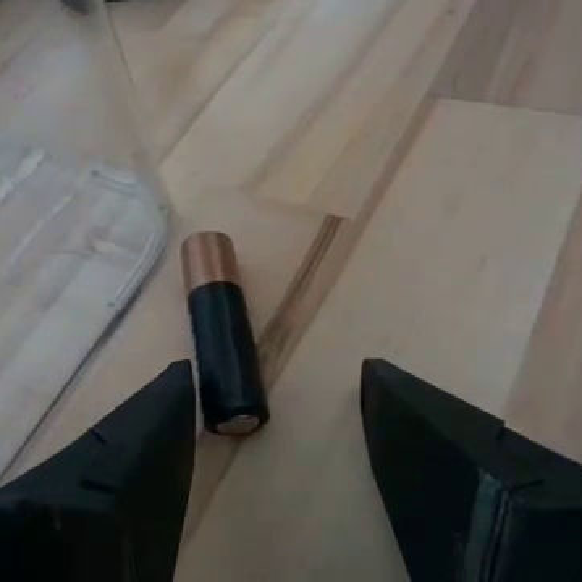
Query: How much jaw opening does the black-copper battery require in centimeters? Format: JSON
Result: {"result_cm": 1.3}
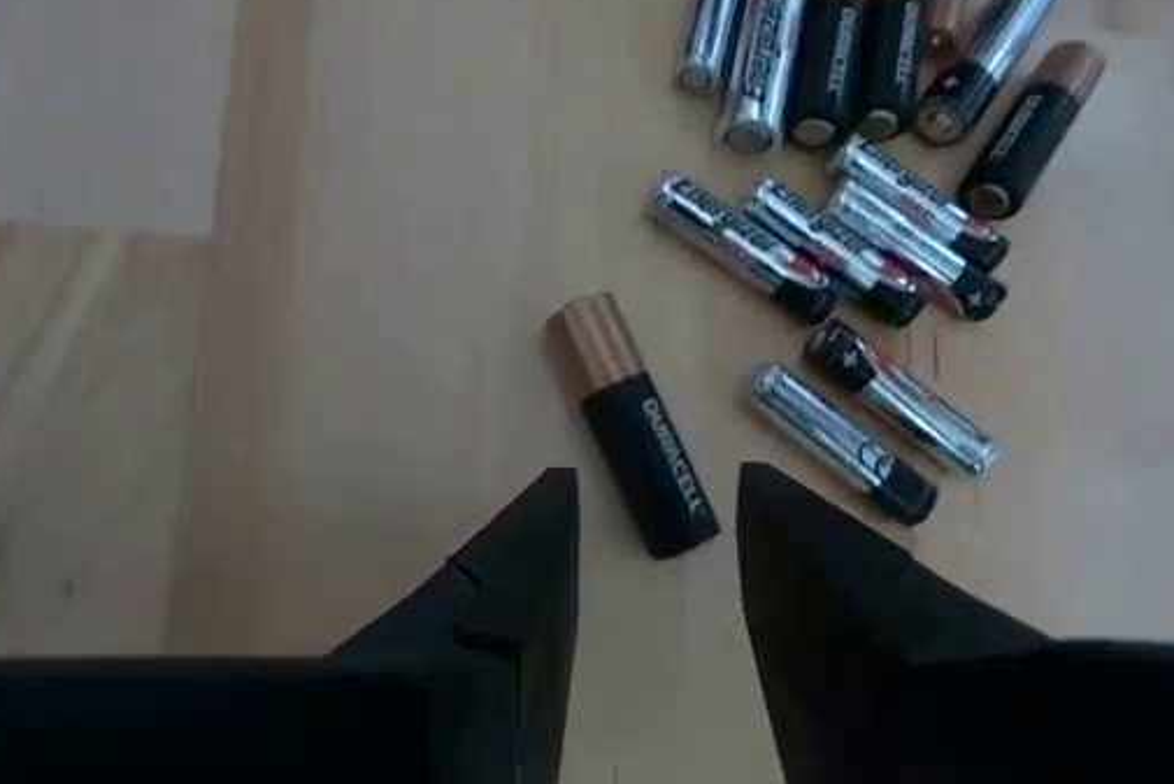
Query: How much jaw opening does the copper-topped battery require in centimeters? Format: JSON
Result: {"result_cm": 1.4}
